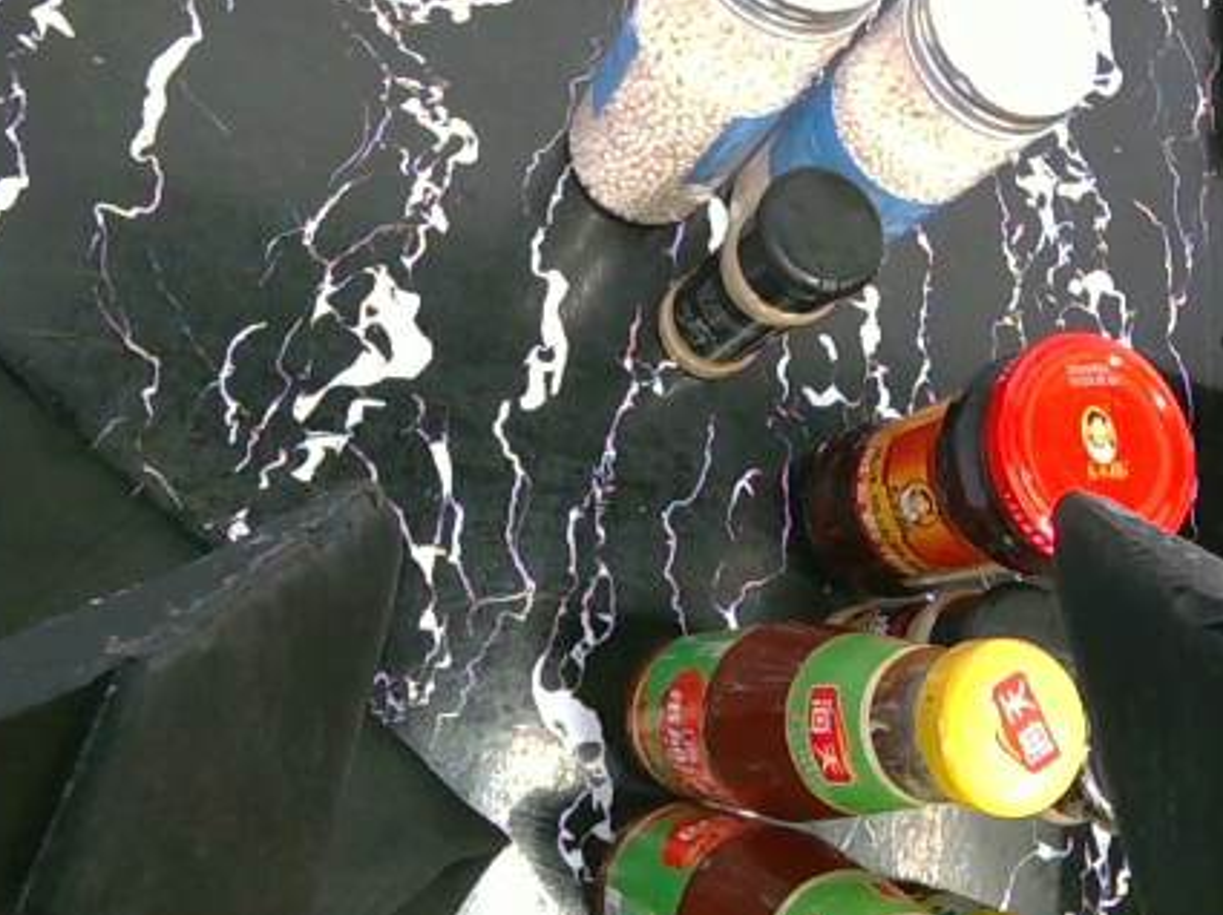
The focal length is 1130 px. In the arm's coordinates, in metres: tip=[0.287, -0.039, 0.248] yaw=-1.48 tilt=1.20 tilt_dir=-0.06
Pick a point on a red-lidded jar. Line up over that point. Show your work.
Red-lidded jar: at (951, 490)
Where the gripper would land: (457, 636)
Error right in the image ≈ 0.120 m
Error up in the image ≈ 0.039 m
Image right, in the arm's axes = (cos(yaw), sin(yaw)) = (cos(-1.48), sin(-1.48)) = (0.091, -0.996)
Image up, in the arm's axes = (-sin(yaw), cos(yaw)) = (0.996, 0.091)
Move = error right · image right + error up · image up = 0.120 · (0.091, -0.996) + 0.039 · (0.996, 0.091) = (0.050, -0.116) m
Goal = tip + move = (0.287, -0.039) + (0.050, -0.116) = (0.337, -0.155) m
Distance to move = √(0.050² + (-0.116)²) = 0.126 m
Lined up already (within 0.02 m)? 0.126 ≥ 0.02, so no
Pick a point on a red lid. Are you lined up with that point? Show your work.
Red lid: at (1083, 418)
Where the gripper would land: (457, 636)
Error right in the image ≈ 0.143 m
Error up in the image ≈ 0.055 m
Image right, in the arm's axes = (cos(yaw), sin(yaw)) = (cos(-1.48), sin(-1.48)) = (0.091, -0.996)
Image up, in the arm's axes = (-sin(yaw), cos(yaw)) = (0.996, 0.091)
Move = error right · image right + error up · image up = 0.143 · (0.091, -0.996) + 0.055 · (0.996, 0.091) = (0.068, -0.137) m
Goal = tip + move = (0.287, -0.039) + (0.068, -0.137) = (0.355, -0.176) m
Distance to move = √(0.068² + (-0.137)²) = 0.153 m
Lined up (within 0.02 m)? 0.153 ≥ 0.02, so no
